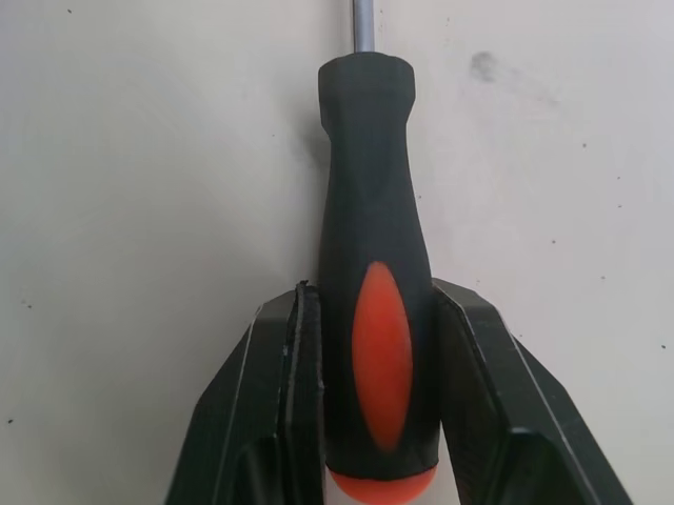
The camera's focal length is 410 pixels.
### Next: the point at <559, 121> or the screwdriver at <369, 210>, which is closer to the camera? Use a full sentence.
When the point at <559, 121> and the screwdriver at <369, 210> are compared by distance to the camera, the closer is the screwdriver at <369, 210>.

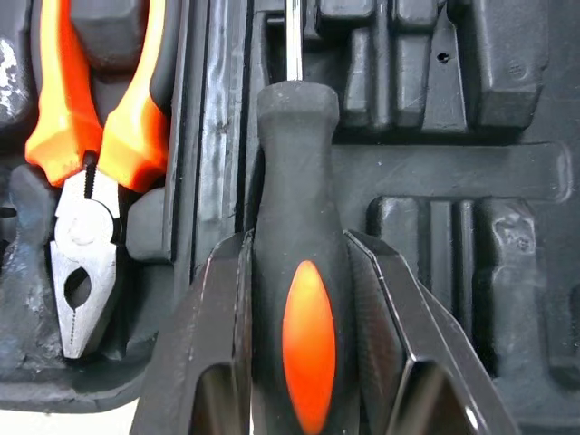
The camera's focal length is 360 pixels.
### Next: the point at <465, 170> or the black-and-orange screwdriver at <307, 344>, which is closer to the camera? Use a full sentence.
When the point at <465, 170> and the black-and-orange screwdriver at <307, 344> are compared by distance to the camera, the closer is the black-and-orange screwdriver at <307, 344>.

